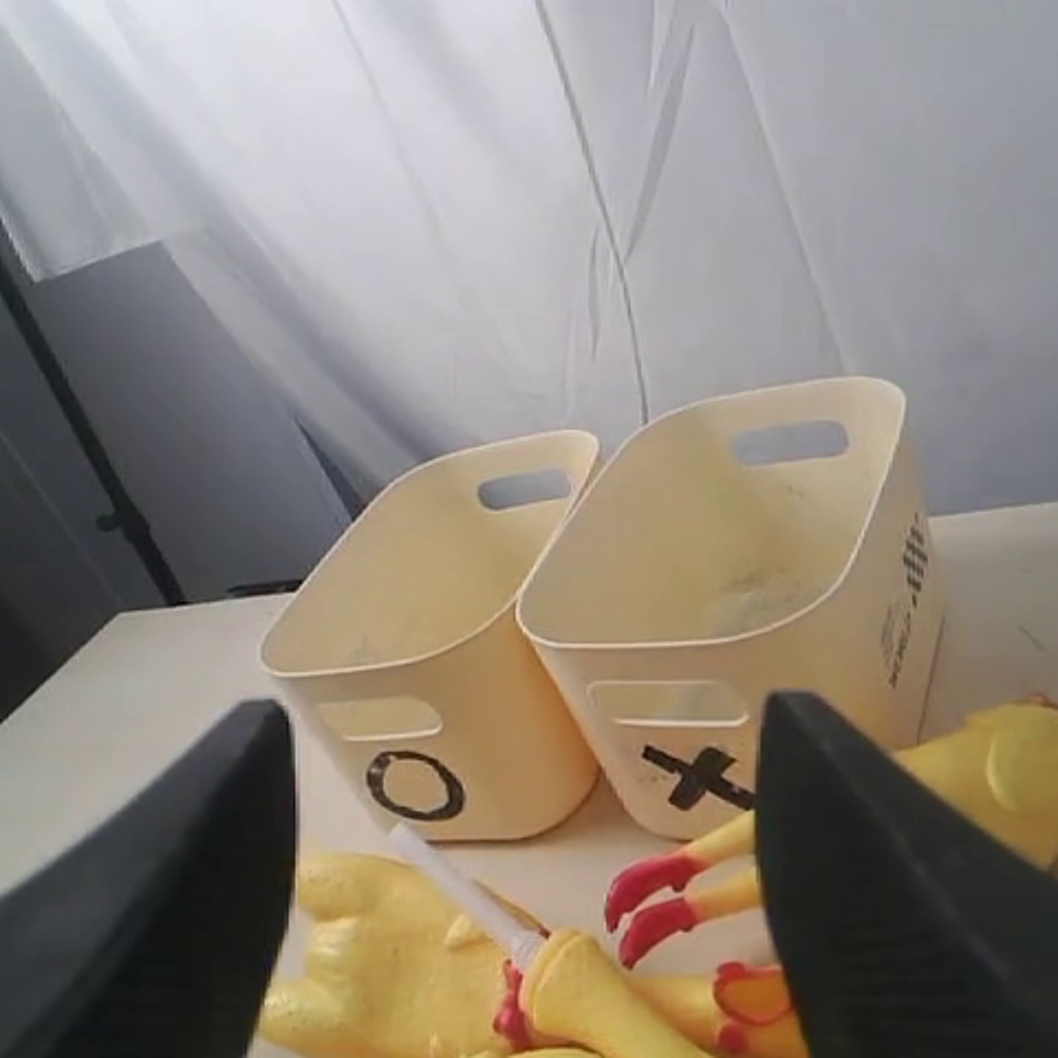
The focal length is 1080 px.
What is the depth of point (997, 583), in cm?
66.2
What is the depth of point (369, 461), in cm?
127.4
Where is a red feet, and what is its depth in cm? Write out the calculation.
Pixel: (664, 920)
Edge pixels: (621, 948), (689, 904)
Size in pixels = √((689 − 621)² + (948 − 904)²) = 81 px
Actual size ≈ 3.6 cm
Depth = focal length × actual size ÷ size in pixels = 1080 × 3.6 ÷ 81 = 48.0 cm
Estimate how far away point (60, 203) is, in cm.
119.2
